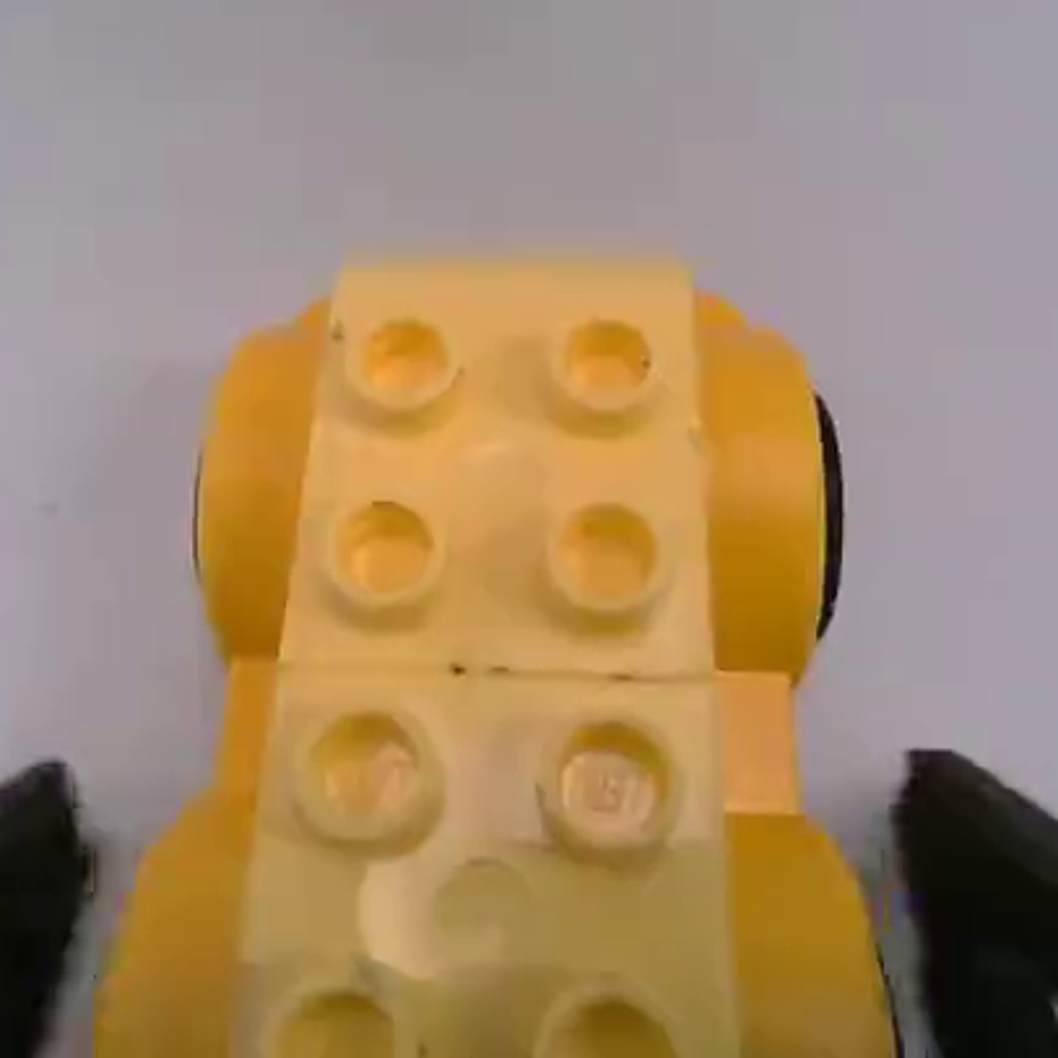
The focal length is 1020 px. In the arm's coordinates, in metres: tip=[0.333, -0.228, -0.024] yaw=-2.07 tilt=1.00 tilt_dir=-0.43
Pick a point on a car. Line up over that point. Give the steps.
Car: pixel (495, 593)
Going straight down, the gripper lands at: (495, 812)
Error right in the picture ≈ 0.003 m
Error up in the picture ≈ 0.009 m
Picture right, in the arm's axes = (cos(yaw), sin(yaw)) = (cos(-2.07), sin(-2.07)) = (-0.479, -0.878)
Picture up, in the arm's axes = (-sin(yaw), cos(yaw)) = (0.878, -0.479)
Move = error right × picture right + error up × picture up = 0.003 × (-0.479, -0.878) + 0.009 × (0.878, -0.479) = (0.006, -0.007) m
Target = tip + move = (0.333, -0.228) + (0.006, -0.007) = (0.339, -0.235) m
Distance to move = √(0.006² + (-0.007)²) = 0.009 m
Lined up already (within 0.02 m)? 0.009 < 0.02, so yes
